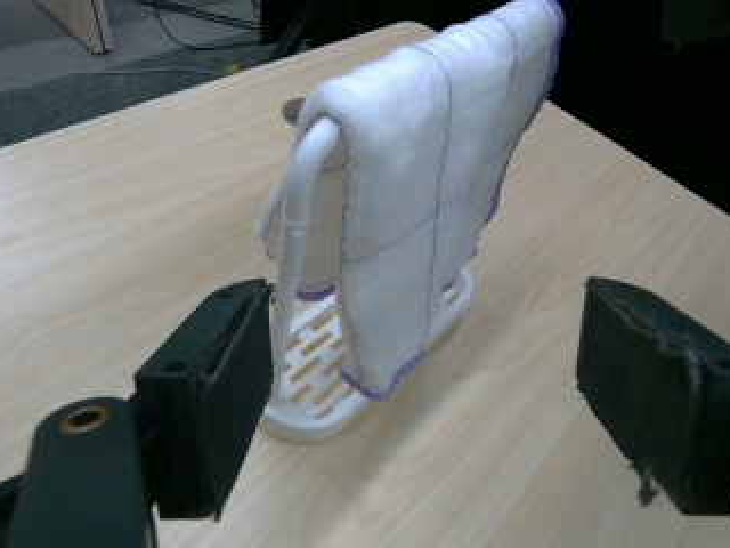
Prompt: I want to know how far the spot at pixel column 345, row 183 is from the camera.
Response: Approximately 140 mm.

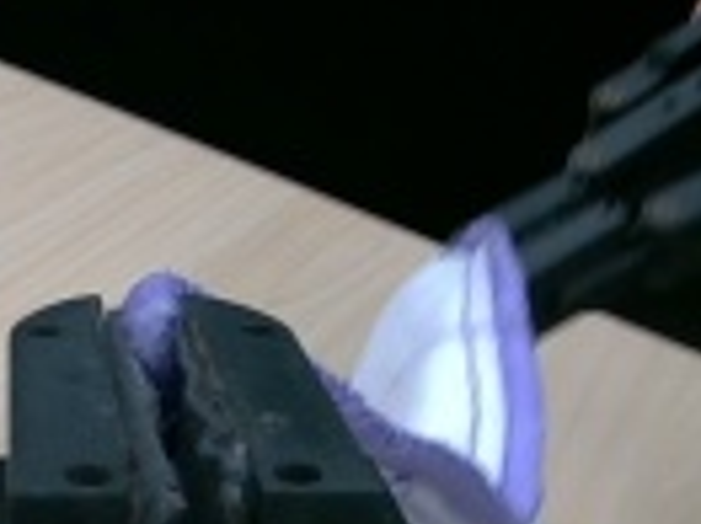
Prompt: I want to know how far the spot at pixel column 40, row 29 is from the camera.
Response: Approximately 1336 mm.

